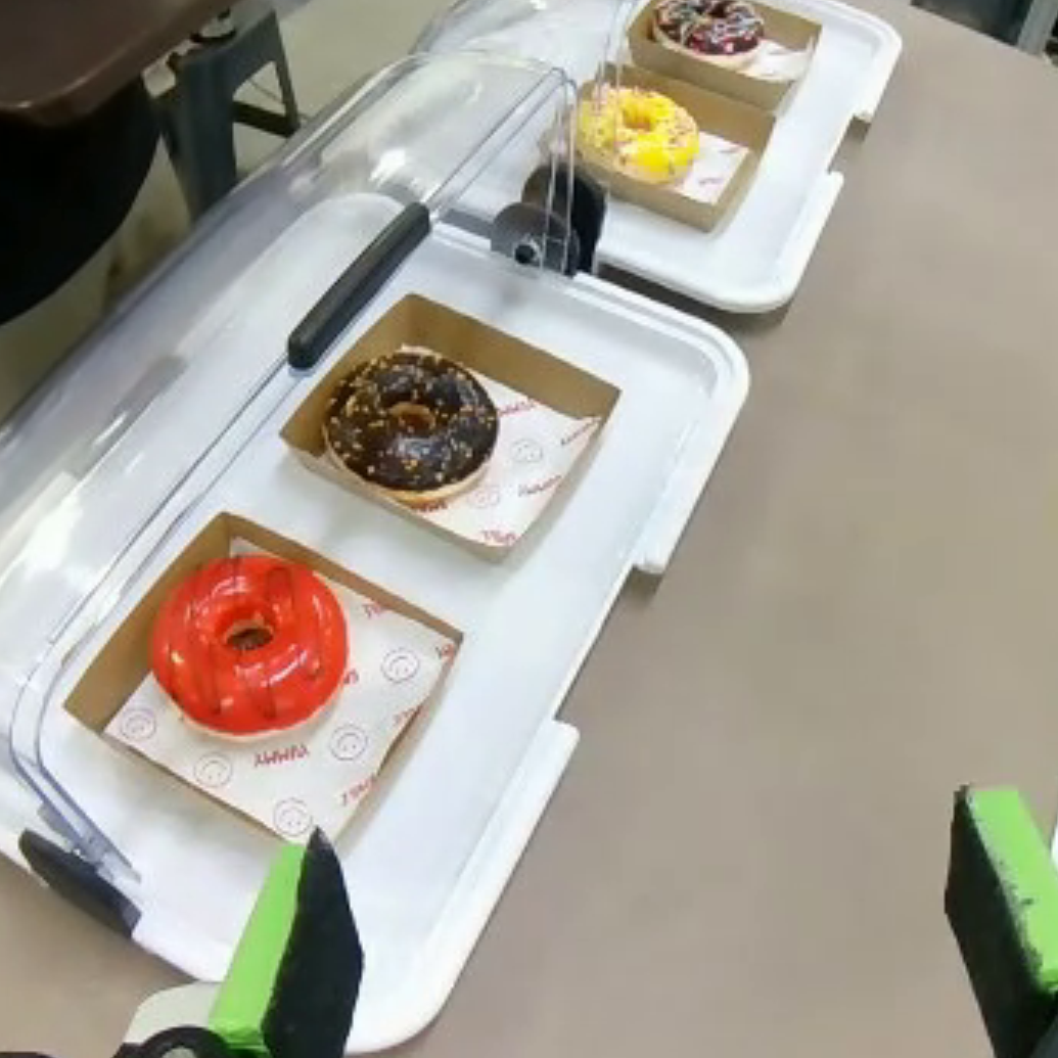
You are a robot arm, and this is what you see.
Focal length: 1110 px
[request] Could you check which is nearer to the camera, the chocolate donut at pixel 713,23 or the red donut at pixel 249,642? Answer in a sentence.
[reply] Measured from the camera, the closer of the chocolate donut at pixel 713,23 and the red donut at pixel 249,642 is the red donut.
[request] How wide does the hand have to open to take the red donut at pixel 249,642 (centimeters)? Answer in a sentence.
[reply] Edge to edge, the red donut at pixel 249,642 spans 9.1 centimeters.
[request] Measure the red donut at pixel 249,642 to the chocolate donut at pixel 713,23, straight line. Answer in centimeters. Answer in a sentence.
[reply] Between the red donut at pixel 249,642 and the chocolate donut at pixel 713,23, the distance is 64.6 centimeters.
